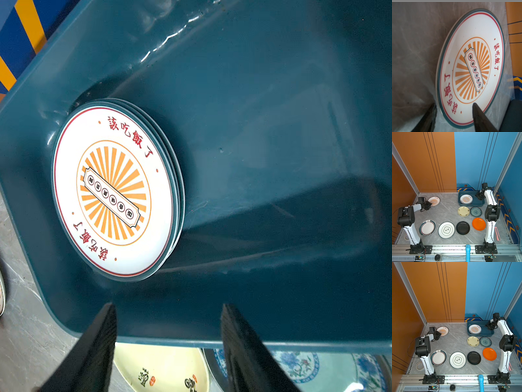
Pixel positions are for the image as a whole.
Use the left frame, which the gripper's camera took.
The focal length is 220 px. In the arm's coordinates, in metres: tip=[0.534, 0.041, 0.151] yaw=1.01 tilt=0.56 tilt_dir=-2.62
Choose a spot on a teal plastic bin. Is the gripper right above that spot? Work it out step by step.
Teal plastic bin: pixel (303, 136)
Going straight down, the gripper lands at: (233, 220)
Gap right in the picture ≈ 0.049 m
Gap up in the picture ≈ 0.071 m
Picture right, in the arm's axes = (cos(yaw), sin(yaw)) = (cos(1.01), sin(1.01)) = (0.532, 0.847)
Picture up, in the arm's axes = (-sin(yaw), cos(yaw)) = (-0.847, 0.532)
Move = gap right × picture right + gap up × picture up = 0.049 × (0.532, 0.847) + 0.071 × (-0.847, 0.532) = (-0.034, 0.079) m
New position = tip + move = (0.534, 0.041) + (-0.034, 0.079) = (0.500, 0.120) m
Distance to move = √((-0.034)² + 0.079²) = 0.086 m
Lined up (within 0.02 m)? 0.086 ≥ 0.02, so no
